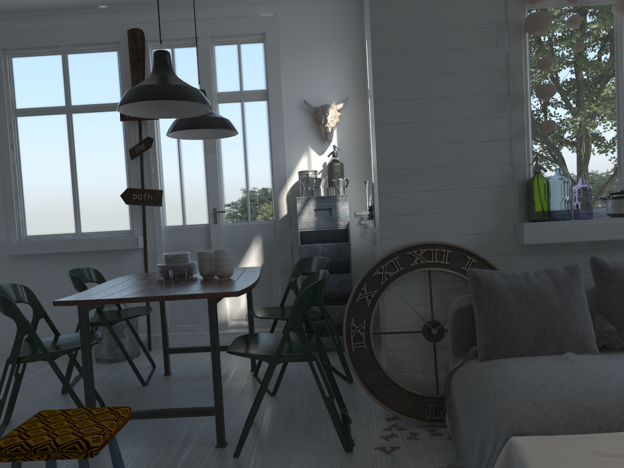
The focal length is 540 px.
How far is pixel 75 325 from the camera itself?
5985 millimetres

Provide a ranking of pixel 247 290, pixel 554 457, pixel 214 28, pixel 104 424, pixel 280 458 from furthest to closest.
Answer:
pixel 214 28
pixel 247 290
pixel 280 458
pixel 104 424
pixel 554 457

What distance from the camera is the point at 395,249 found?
346 cm

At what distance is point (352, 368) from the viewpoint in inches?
133

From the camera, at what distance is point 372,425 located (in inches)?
134

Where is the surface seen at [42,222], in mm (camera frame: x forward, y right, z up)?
(5987, -2988, 240)

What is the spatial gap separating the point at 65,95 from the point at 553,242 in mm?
5164

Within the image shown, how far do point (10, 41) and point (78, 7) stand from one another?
2.74 feet

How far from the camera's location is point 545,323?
2.85m

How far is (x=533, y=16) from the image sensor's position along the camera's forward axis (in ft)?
10.8

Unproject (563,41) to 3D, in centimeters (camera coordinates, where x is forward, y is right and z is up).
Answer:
(349, 163, 131)

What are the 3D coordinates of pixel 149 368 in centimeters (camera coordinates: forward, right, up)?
(502, -151, -116)

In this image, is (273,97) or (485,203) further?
(273,97)

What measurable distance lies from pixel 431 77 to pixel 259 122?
9.14 ft

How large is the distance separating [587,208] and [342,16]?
28.8 feet

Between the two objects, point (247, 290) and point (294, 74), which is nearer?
point (247, 290)

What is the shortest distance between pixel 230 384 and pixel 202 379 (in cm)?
30

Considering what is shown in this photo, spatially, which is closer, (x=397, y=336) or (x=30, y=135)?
(x=397, y=336)

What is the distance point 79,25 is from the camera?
5.80m

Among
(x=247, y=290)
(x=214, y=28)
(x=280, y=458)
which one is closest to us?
(x=280, y=458)

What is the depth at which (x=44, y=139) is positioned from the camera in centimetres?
594

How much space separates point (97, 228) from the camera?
5.98m

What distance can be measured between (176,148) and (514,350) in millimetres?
4303
